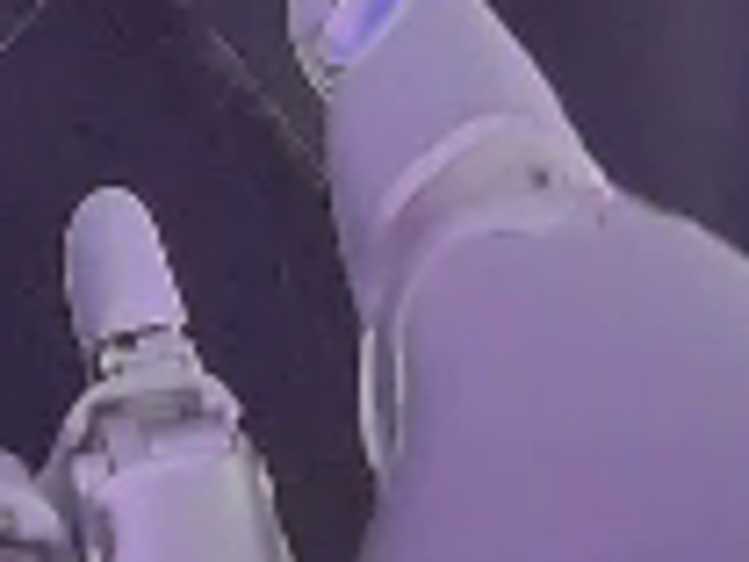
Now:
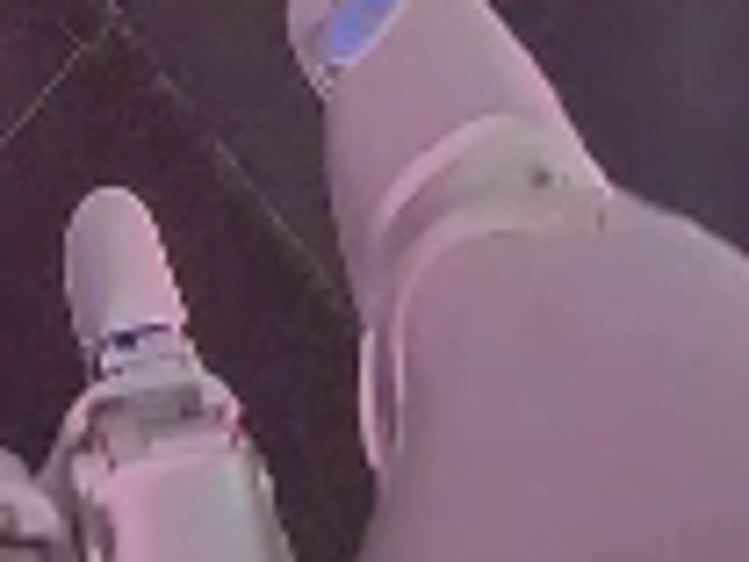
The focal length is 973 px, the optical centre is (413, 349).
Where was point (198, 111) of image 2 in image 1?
[199, 8]
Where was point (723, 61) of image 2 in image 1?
out of view
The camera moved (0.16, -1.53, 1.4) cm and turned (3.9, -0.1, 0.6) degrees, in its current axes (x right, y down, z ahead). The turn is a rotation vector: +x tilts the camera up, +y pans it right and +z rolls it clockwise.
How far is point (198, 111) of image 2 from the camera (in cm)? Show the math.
Same point in image 1: (199, 8)
Lens distortion: too large to triangulate
Estimated depth ≈ 111.8 cm
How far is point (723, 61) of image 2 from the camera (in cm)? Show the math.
Same point in image 1: out of view, so can't triangulate
Estimated depth ≈ 115.3 cm
